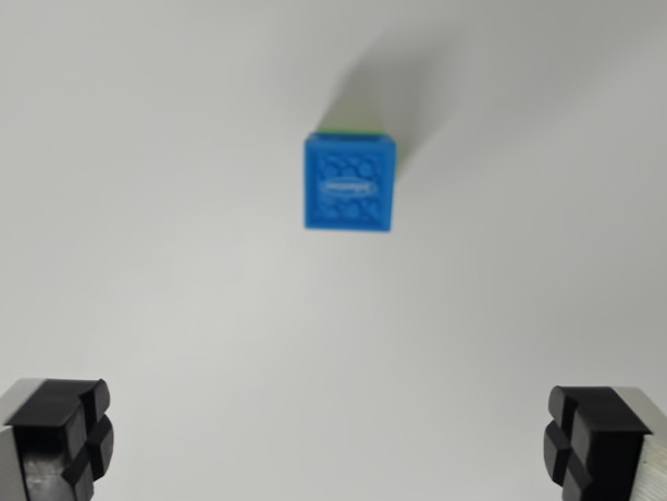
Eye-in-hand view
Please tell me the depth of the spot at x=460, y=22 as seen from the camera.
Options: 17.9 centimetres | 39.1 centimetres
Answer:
39.1 centimetres
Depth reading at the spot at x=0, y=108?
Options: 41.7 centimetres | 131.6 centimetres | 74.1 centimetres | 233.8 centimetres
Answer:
41.7 centimetres
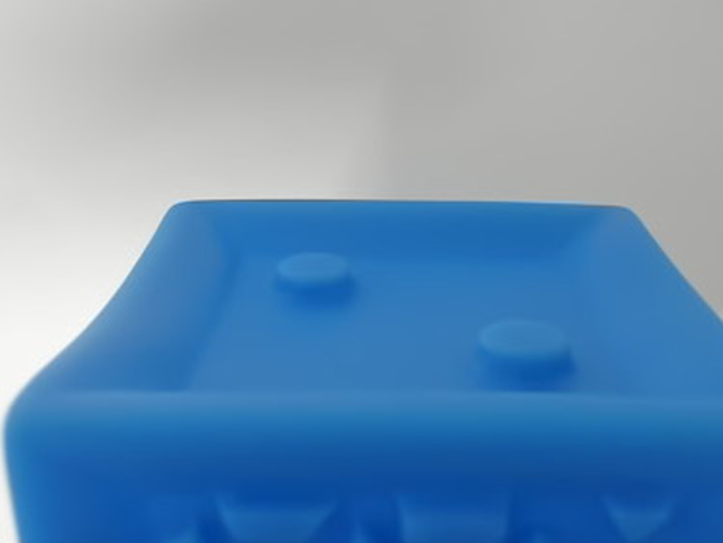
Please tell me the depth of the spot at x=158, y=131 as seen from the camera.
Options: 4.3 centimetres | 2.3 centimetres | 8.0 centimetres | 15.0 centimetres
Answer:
15.0 centimetres
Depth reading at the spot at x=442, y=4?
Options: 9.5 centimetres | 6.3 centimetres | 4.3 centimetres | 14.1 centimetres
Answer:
14.1 centimetres
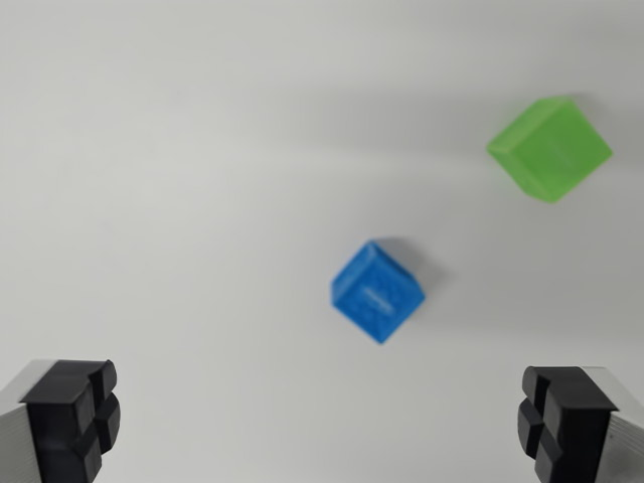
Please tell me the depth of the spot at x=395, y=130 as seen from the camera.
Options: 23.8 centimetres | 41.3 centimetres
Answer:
41.3 centimetres
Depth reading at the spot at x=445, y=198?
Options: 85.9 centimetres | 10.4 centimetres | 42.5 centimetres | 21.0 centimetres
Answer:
42.5 centimetres
